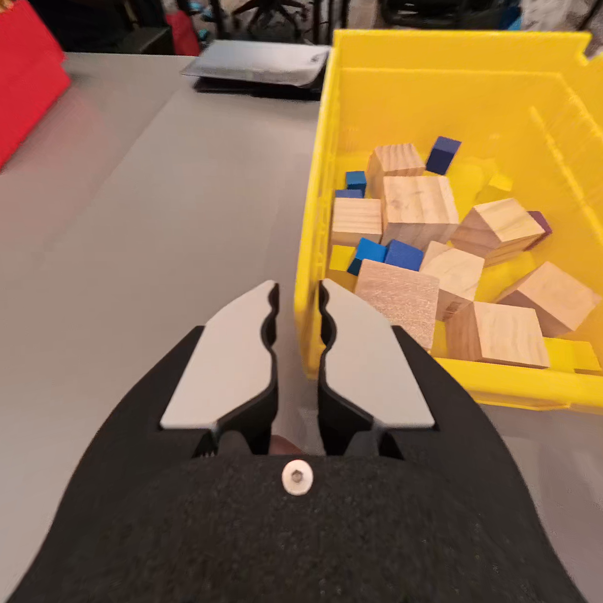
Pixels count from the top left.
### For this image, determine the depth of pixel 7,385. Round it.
19 cm

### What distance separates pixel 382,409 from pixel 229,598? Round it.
5 cm

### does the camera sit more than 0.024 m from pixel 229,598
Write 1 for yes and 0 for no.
1

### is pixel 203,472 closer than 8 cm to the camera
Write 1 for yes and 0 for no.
1

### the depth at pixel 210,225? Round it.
26 cm

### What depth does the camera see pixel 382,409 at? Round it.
7 cm

